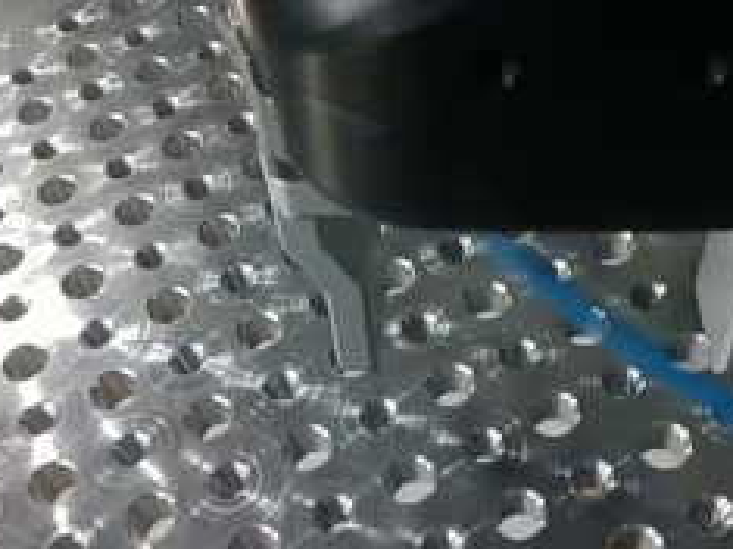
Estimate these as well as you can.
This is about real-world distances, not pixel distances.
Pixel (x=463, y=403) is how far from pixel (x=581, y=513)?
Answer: 3.0 centimetres
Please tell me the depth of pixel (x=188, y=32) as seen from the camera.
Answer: 24.9 centimetres
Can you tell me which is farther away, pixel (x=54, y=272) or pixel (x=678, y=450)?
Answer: pixel (x=54, y=272)
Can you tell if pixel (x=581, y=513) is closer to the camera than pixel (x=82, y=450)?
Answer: yes
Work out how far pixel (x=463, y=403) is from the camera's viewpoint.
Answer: 17.3 centimetres
